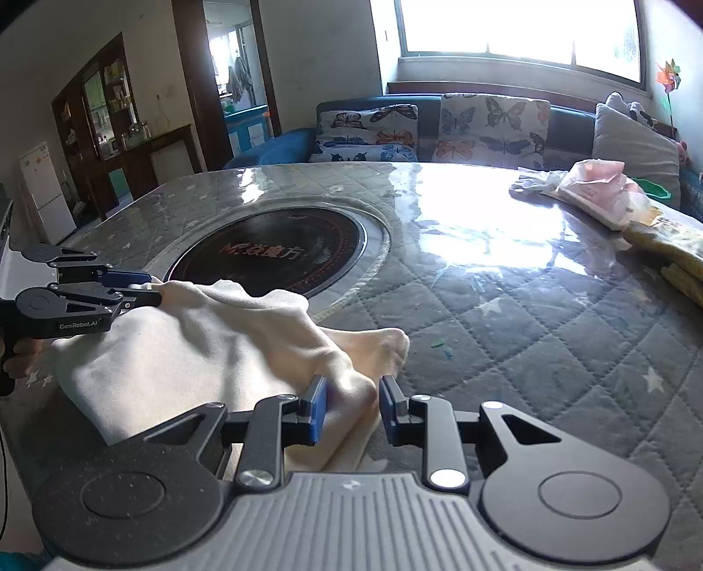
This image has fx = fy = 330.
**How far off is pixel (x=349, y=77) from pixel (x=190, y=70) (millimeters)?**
1416 mm

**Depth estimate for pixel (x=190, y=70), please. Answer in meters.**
1.928 m

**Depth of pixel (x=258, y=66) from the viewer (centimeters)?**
315.8 cm

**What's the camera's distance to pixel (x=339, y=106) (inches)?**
69.4 in

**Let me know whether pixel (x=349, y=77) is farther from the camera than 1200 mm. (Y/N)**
Y

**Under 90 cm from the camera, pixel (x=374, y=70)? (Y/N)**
N

